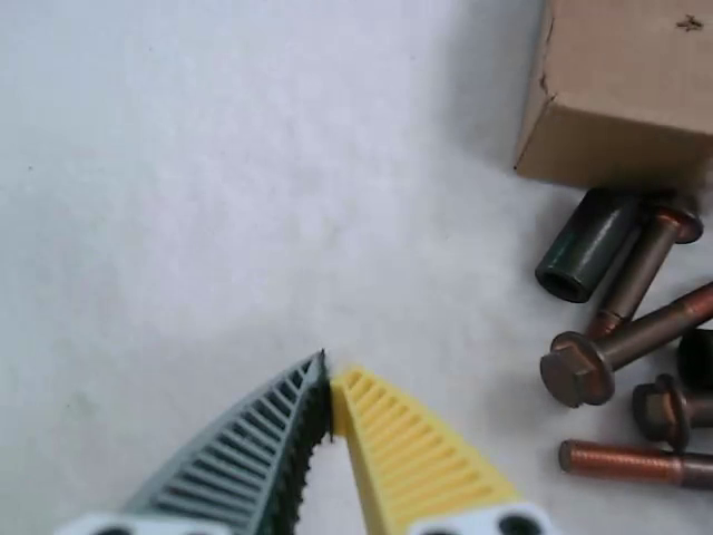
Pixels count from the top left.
distance the flange-headed bolt at (580, 367) and the copper-coloured bolt at (646, 261)
Use a full sentence.
Answer: In the real scene, the flange-headed bolt at (580, 367) and the copper-coloured bolt at (646, 261) are separated by 4.7 centimetres, point to point.
What's the distance to the copper-coloured bolt at (646, 261) from the camera position? Use a full sentence.
Answer: By my estimate, the copper-coloured bolt at (646, 261) is 16.0 centimetres from the camera.
Tell me how wide the dark sleeve at (587, 245) is. Tell me briefly.
Answer: Measured across, the dark sleeve at (587, 245) comes to 1.8 centimetres.
Which of the threaded shank at (631, 461) and the white table at (223, 167) is the camera farther from? Use a full sentence.
Answer: Between the threaded shank at (631, 461) and the white table at (223, 167), the more distant from the lens is the white table.
What is the longest dimension of the dark sleeve at (587, 245)? Use a full sentence.
Answer: The maximum extent of the dark sleeve at (587, 245) is roughly 4.1 centimetres.
